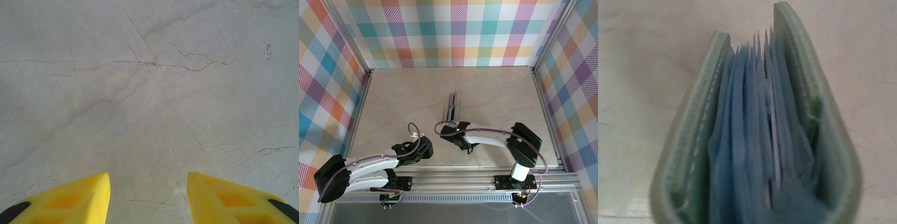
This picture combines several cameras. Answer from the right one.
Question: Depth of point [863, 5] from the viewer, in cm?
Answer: 15.4cm

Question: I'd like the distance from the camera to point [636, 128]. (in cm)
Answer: 12.3cm

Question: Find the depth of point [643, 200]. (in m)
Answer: 0.129m

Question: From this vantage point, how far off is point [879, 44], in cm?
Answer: 16.1cm

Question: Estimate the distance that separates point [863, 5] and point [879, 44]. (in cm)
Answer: 2.2cm

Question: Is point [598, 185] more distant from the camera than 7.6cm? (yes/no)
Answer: yes

